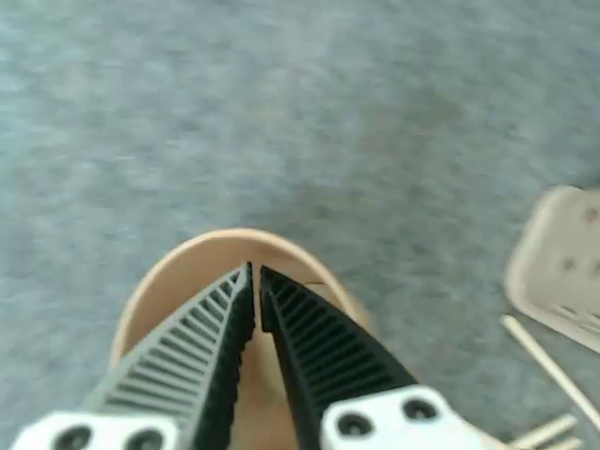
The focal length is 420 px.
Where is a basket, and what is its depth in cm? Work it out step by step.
Pixel: (558, 254)
Edge pixels: (552, 190), (552, 327)
Size in the image = 327 - 190 = 137 px
True size ≈ 6.8 cm
Distance = focal length · true size / size in the image = 420 · 6.8 / 137 = 20.8 cm
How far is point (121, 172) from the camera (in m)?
0.183
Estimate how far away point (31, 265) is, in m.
0.179
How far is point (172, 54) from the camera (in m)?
0.187
